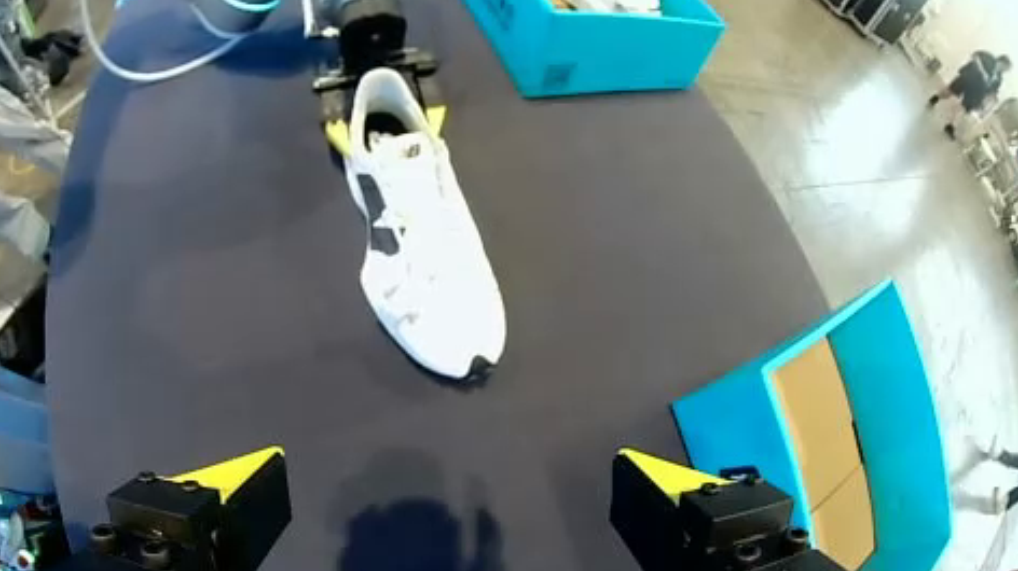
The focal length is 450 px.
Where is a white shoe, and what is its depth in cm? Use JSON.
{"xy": [430, 285], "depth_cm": 35.8}
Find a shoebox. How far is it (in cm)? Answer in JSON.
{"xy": [559, 52], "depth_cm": 47.7}
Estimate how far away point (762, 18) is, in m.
2.383
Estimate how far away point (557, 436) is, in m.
0.392
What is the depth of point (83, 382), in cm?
35.6
